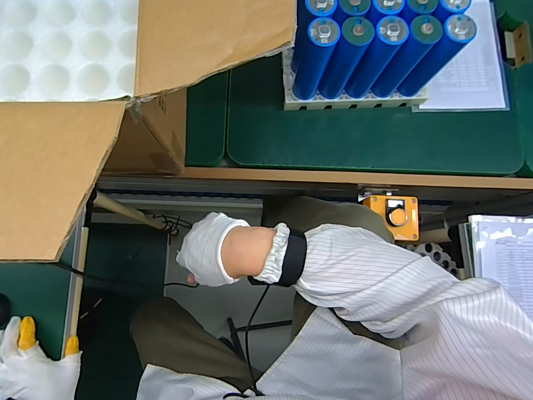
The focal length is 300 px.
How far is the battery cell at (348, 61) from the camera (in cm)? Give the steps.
Edges: (362, 17), (331, 99)
Real span ≈ 12.6 cm
Span in the image = √((362 - 331)² + (99 - 17)²) = 88 px
Depth = focal length · real span / span in the image = 300 · 12.6 / 88 = 43.0 cm
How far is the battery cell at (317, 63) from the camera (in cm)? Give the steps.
Edges: (329, 18), (295, 97)
Real span ≈ 12.7 cm
Span in the image = √((329 - 295)² + (97 - 18)²) = 86 px
Depth = focal length · real span / span in the image = 300 · 12.7 / 86 = 44.3 cm
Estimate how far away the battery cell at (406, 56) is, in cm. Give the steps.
Edges: (433, 17), (384, 97)
Real span ≈ 13.5 cm
Span in the image = √((433 - 384)² + (97 - 17)²) = 94 px
Depth = focal length · real span / span in the image = 300 · 13.5 / 94 = 43.1 cm
